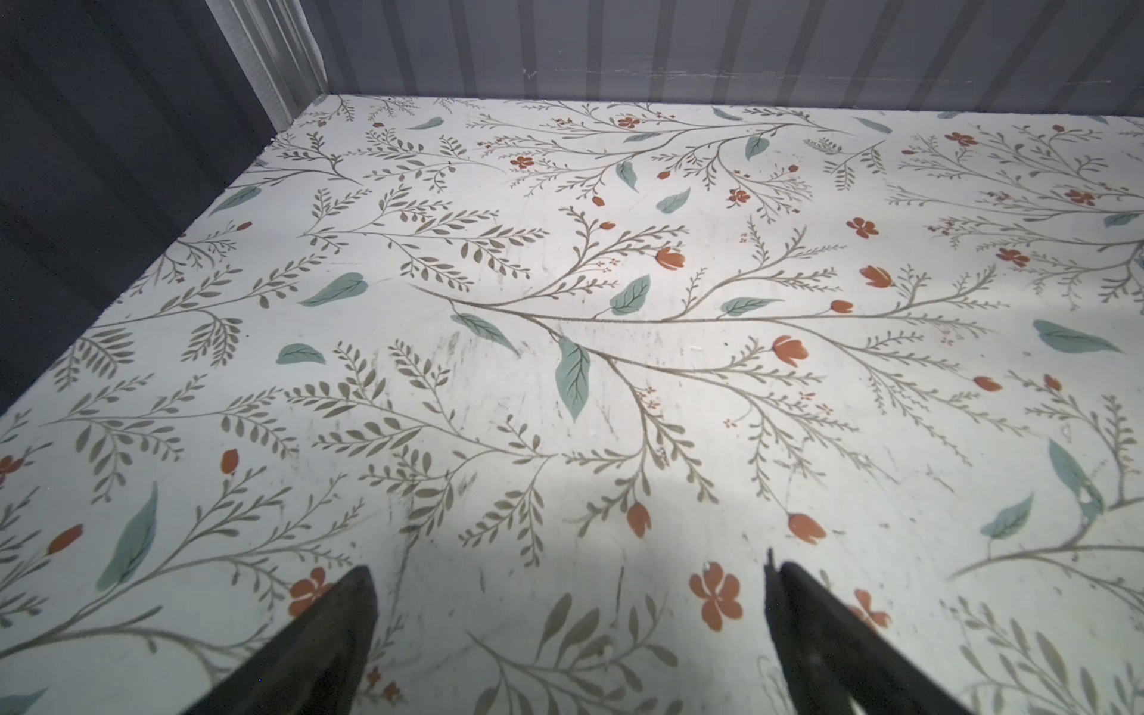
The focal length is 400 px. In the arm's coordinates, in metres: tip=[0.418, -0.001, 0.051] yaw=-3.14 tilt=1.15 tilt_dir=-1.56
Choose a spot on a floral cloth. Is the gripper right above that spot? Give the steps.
Floral cloth: pixel (538, 356)
Going straight down, the gripper lands at: (571, 617)
Gap right in the image ≈ -0.014 m
Gap up in the image ≈ 0.095 m
Image right, in the arm's axes = (cos(yaw), sin(yaw)) = (cos(-3.14), sin(-3.14)) = (-1.000, -0.002)
Image up, in the arm's axes = (-sin(yaw), cos(yaw)) = (0.002, -1.000)
Move = gap right × image right + gap up × image up = -0.014 × (-1.000, -0.002) + 0.095 × (0.002, -1.000) = (0.014, -0.095) m
New position = tip + move = (0.418, -0.001) + (0.014, -0.095) = (0.432, -0.096) m
Distance to move = √(0.014² + (-0.095)²) = 0.096 m
Lined up (within 0.02 m)? 0.096 ≥ 0.02, so no
